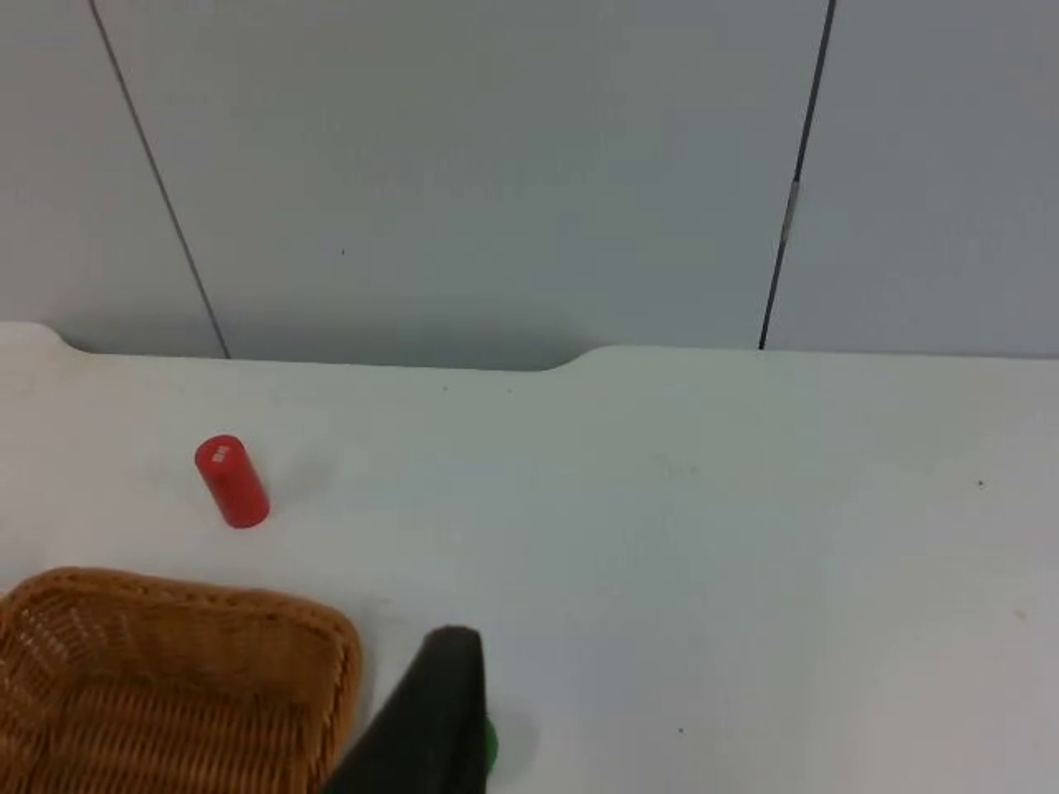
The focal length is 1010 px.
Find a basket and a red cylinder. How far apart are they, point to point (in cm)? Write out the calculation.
Basket: at (144, 685), depth ≈ 54.8 cm
Red cylinder: at (222, 459), depth ≈ 57.9 cm
Gap across the image ≈ 12.5 cm
Depth gap = 57.9 - 54.8 = 3.1 cm
Straight-line distance = √(gap across the image² + depth gap²) = √(12.5² + 3.1²) = 12.9 cm
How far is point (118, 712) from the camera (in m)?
0.538
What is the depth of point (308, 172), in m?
0.622
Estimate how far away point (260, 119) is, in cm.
59.4
